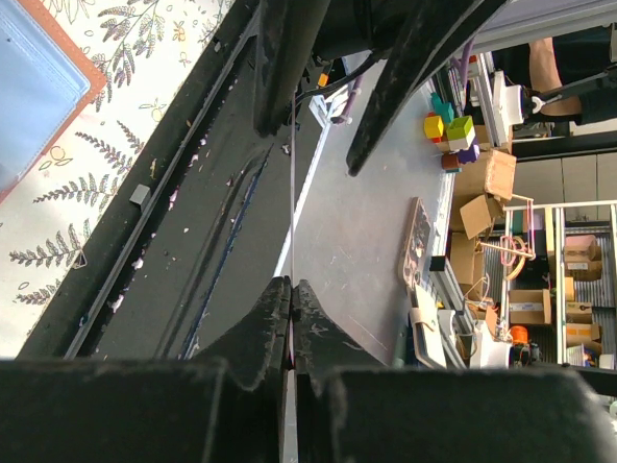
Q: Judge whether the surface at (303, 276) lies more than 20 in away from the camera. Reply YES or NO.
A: NO
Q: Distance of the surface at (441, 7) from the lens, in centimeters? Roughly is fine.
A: Approximately 9 cm.
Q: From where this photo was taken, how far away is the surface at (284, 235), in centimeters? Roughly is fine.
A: The depth is 39 cm.
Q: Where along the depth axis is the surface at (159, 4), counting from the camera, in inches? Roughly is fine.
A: The surface at (159, 4) sits about 11 in away.
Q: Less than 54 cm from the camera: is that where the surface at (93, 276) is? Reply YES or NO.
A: YES
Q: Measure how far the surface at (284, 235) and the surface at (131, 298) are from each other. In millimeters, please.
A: It's about 160 mm.
